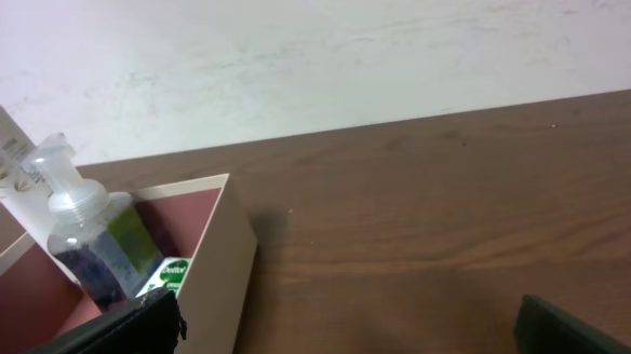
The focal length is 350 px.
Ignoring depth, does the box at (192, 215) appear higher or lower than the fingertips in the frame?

In the frame, the box at (192, 215) appears higher than the fingertips.

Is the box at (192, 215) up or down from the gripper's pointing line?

Move down.

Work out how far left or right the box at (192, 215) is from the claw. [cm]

Estimate: 16.1 cm left.

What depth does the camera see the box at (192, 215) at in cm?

37.3 cm, roughly.

